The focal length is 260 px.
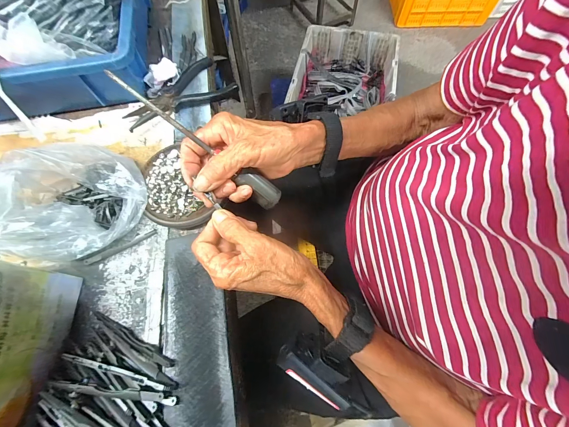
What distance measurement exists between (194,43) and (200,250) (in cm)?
36.5

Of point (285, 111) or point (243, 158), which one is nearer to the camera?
point (243, 158)

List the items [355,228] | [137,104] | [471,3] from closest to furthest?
[355,228], [137,104], [471,3]

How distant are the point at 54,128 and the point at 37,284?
248mm

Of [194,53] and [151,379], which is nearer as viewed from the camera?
[151,379]

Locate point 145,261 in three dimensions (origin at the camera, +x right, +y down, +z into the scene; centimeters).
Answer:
(-15.2, 5.2, 28.2)

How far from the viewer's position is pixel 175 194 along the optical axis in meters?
0.300

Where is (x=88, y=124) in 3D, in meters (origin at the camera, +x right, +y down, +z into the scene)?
(-0.274, -0.125, 0.362)

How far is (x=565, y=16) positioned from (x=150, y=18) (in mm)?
548

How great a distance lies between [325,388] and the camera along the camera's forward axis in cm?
22.4

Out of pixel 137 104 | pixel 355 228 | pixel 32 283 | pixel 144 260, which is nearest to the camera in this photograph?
pixel 32 283

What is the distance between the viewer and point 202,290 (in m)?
0.259

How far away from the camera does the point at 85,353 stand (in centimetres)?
24.1

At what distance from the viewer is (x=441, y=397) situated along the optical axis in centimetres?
21.2

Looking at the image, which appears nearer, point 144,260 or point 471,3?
point 144,260

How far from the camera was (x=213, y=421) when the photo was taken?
21.4 centimetres

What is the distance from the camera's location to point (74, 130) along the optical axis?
35.8cm

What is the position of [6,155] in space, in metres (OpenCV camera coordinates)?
(-0.265, -0.056, 0.247)

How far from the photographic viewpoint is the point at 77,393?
0.211m

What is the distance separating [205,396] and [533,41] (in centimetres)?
36.4

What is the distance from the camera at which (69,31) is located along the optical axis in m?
0.333

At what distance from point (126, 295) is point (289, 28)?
63.71 inches

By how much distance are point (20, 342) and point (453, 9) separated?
1.896 meters
